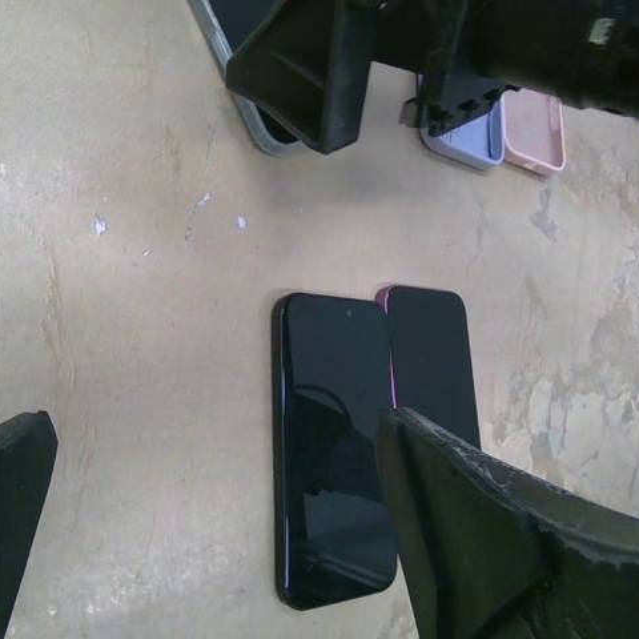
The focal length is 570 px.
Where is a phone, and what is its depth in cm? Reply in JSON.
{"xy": [338, 558], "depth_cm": 27.1}
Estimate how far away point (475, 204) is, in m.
0.38
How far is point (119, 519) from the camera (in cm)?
22.6
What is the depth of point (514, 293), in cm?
39.1
